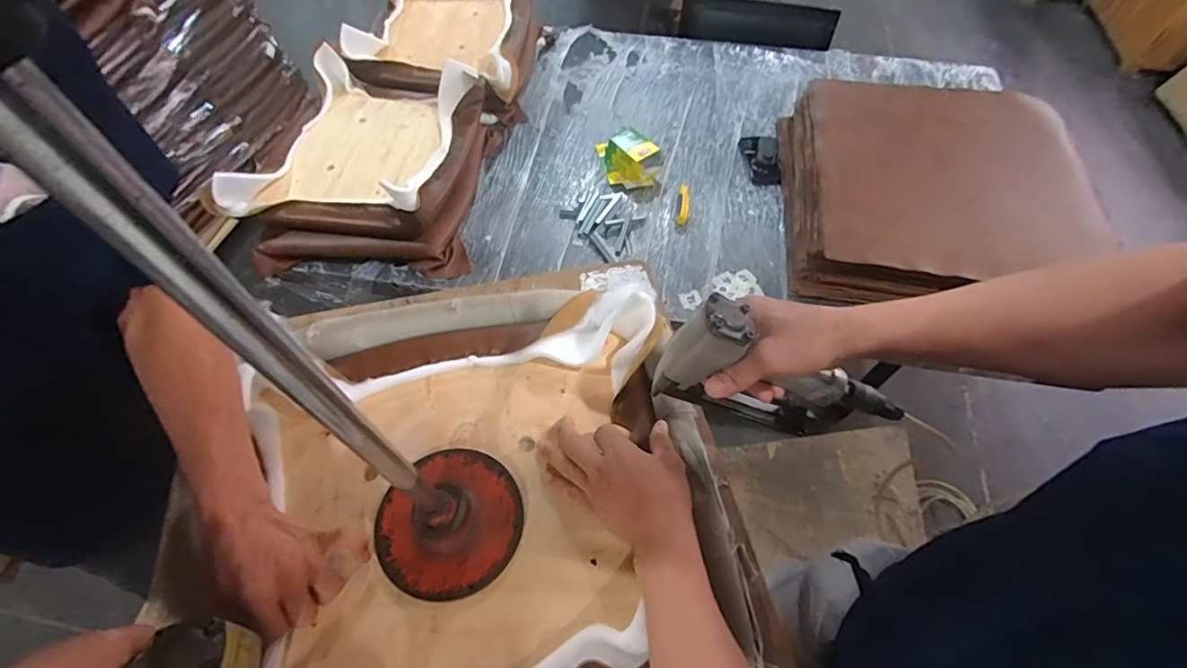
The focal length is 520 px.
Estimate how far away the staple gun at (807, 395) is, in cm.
51.8
